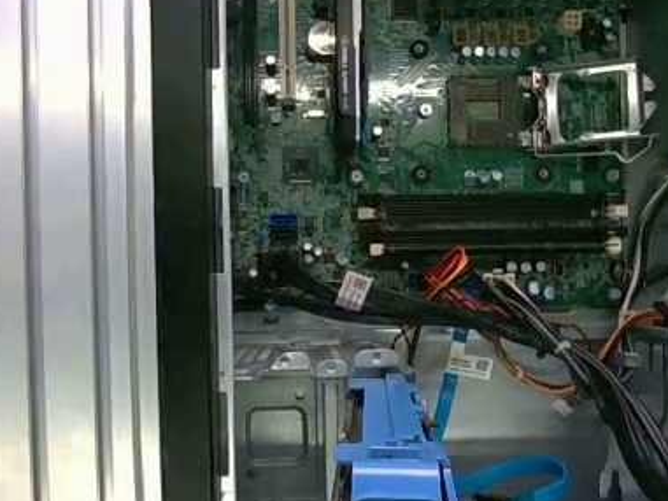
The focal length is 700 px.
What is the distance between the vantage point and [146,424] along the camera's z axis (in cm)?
42.3

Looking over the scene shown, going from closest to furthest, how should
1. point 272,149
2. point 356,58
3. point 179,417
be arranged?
1. point 179,417
2. point 356,58
3. point 272,149

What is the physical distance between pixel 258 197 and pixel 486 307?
0.146m

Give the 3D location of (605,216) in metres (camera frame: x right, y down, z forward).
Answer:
(0.161, -0.020, 0.410)

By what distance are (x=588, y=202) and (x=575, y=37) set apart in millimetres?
101

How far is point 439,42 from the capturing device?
16.65 inches

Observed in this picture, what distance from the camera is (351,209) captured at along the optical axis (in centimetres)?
41.5

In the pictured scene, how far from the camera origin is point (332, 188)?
41.6 cm

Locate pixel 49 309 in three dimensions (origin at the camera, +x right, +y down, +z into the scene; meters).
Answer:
(-0.172, 0.036, 0.424)

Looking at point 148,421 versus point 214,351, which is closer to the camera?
point 214,351

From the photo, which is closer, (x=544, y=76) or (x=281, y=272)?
(x=281, y=272)

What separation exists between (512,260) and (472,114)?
0.297 feet

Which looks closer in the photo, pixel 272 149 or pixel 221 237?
pixel 221 237

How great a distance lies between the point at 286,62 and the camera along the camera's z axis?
40.4 centimetres

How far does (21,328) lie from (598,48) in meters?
0.389

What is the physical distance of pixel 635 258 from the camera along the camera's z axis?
41.7 cm

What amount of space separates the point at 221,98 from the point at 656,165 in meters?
0.296

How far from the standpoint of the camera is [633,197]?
0.432 m

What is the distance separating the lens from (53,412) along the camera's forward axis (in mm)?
421

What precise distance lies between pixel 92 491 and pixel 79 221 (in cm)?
16.5

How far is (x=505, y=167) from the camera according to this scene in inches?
16.57

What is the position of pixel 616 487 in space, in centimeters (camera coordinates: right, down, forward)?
(15.6, 13.1, 37.1)

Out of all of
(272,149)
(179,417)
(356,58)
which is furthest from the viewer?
(272,149)
